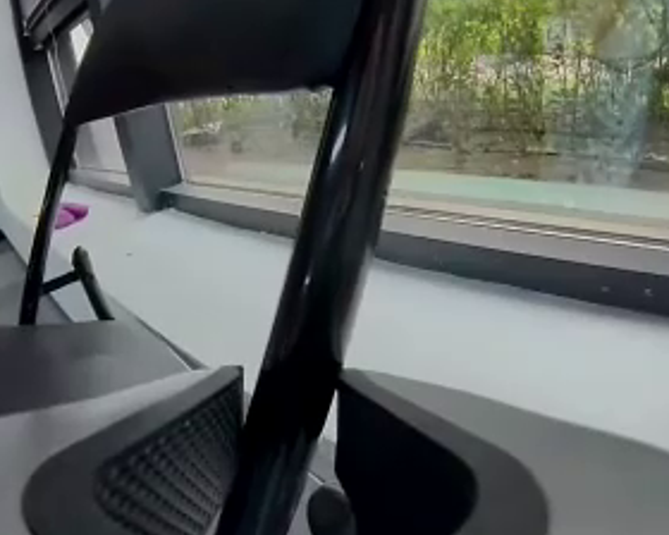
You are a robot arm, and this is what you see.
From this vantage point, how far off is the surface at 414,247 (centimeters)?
50.0
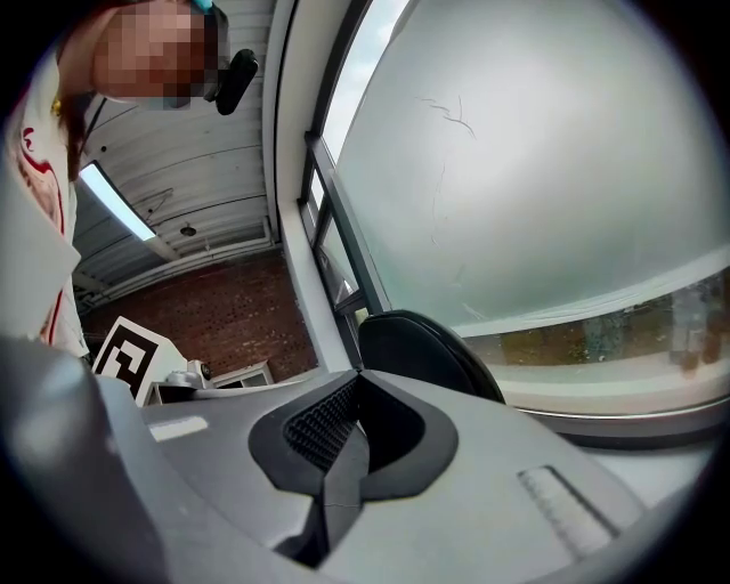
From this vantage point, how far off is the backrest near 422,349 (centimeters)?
19.2
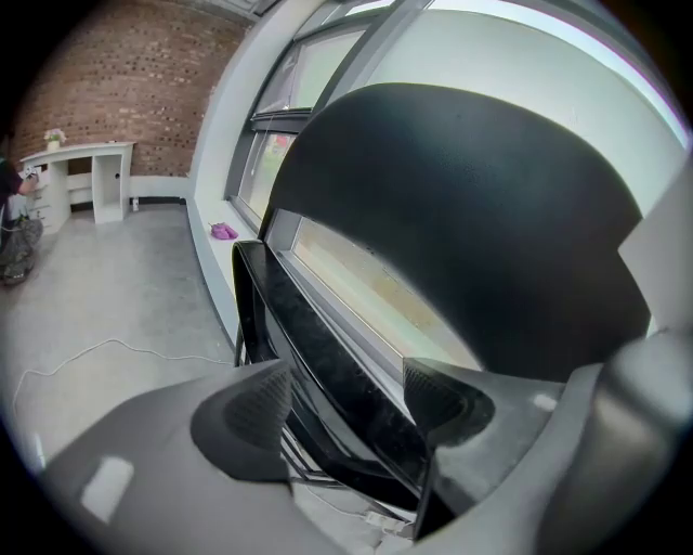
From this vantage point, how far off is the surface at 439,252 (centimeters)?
11.6
